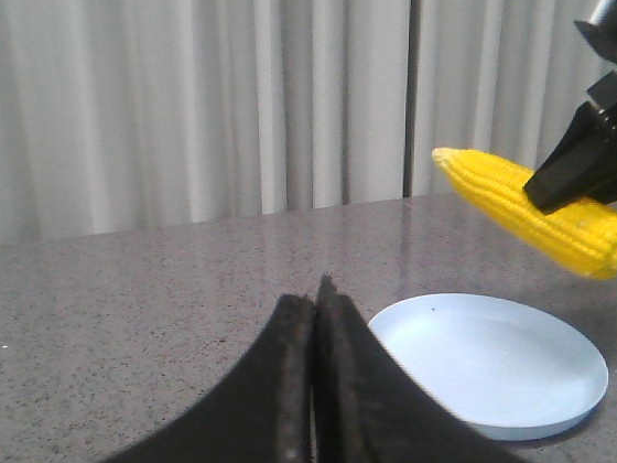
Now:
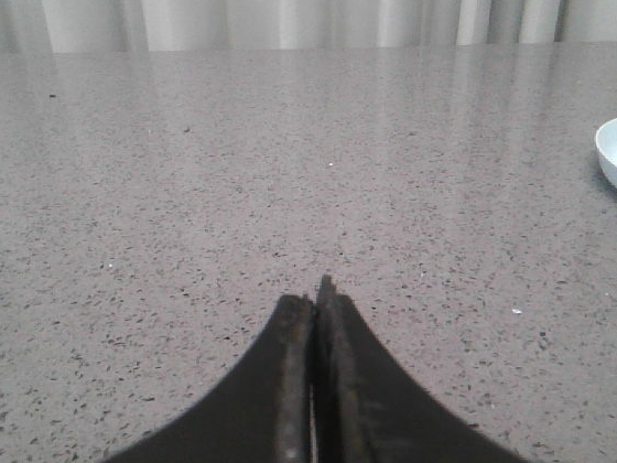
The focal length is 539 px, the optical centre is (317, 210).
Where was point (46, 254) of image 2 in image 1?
out of view
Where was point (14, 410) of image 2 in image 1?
out of view
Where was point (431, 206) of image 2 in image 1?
hidden
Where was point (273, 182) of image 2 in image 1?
[90, 431]
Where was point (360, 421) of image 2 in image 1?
on the gripper
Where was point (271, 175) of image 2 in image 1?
[88, 422]
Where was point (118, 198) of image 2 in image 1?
out of view
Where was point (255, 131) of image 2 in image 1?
[70, 361]
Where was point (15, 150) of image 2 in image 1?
out of view
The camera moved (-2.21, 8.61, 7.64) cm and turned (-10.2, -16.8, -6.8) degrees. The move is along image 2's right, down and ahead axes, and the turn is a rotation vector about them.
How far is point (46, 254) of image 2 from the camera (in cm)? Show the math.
Same point in image 1: out of view, so can't triangulate
Depth by eye: about 27.8 cm
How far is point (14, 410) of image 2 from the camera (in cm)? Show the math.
Same point in image 1: out of view, so can't triangulate
Depth by eye: about 18.9 cm
